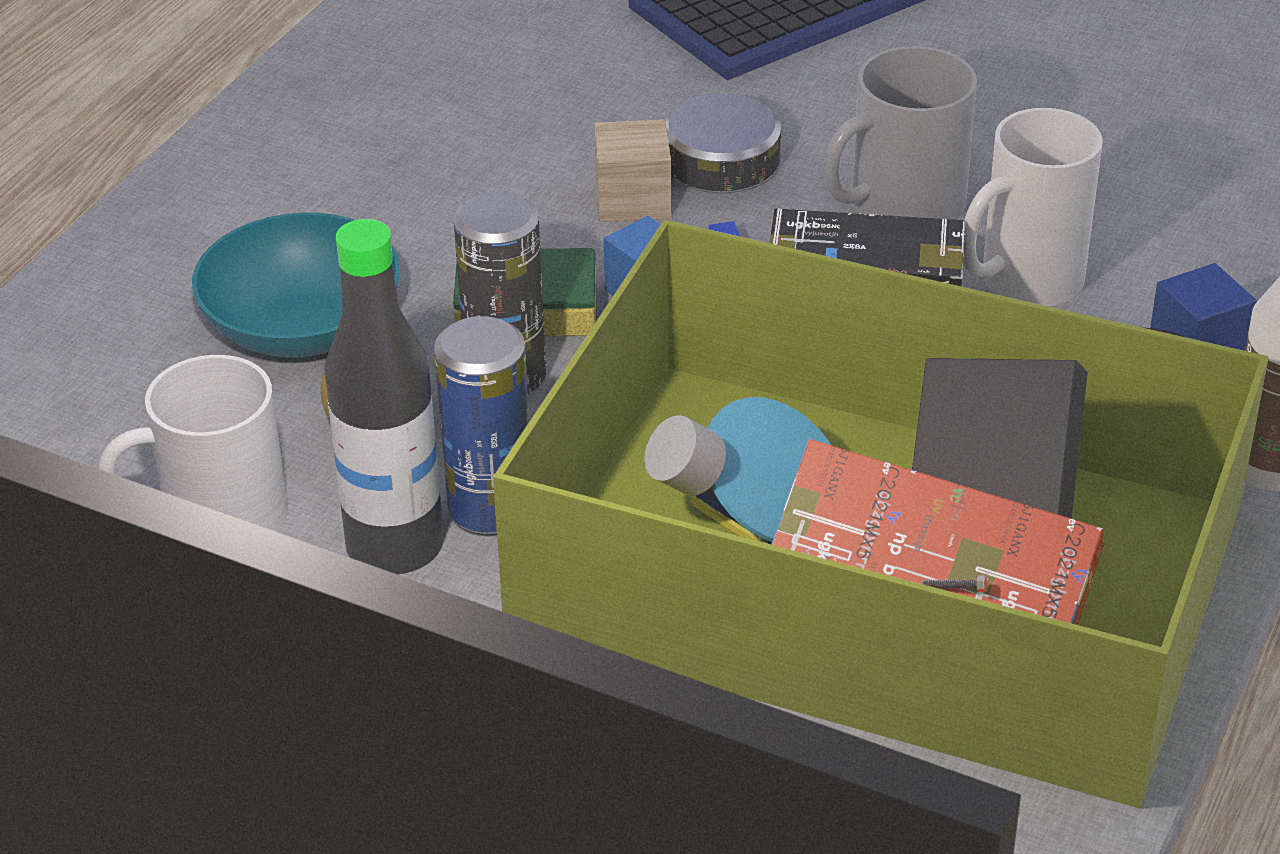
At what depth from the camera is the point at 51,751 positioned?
109.7cm

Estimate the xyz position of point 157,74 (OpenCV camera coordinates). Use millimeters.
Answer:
(-587, -429, 3100)

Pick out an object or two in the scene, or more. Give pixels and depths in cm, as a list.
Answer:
- bottle [381, 413]: 145.0 cm
- mug [1037, 207]: 167.1 cm

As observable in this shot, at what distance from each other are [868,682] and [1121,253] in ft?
1.613

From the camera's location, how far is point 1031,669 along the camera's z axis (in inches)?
53.25

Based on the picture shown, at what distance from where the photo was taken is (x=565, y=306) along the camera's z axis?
5.536 feet

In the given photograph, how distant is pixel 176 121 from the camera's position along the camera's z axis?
9.913 ft

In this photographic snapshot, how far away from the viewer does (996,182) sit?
1.663m

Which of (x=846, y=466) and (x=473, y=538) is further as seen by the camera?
(x=473, y=538)

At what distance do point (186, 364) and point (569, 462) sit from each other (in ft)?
0.785

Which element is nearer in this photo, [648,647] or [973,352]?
[648,647]

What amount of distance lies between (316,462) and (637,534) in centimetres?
29.3

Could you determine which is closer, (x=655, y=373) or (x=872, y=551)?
(x=872, y=551)

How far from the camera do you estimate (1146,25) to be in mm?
1991

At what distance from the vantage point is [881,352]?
159.6 cm

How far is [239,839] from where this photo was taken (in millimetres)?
1070

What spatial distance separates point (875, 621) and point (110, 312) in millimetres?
630

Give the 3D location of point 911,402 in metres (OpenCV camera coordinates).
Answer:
(0.172, -0.015, 1.612)
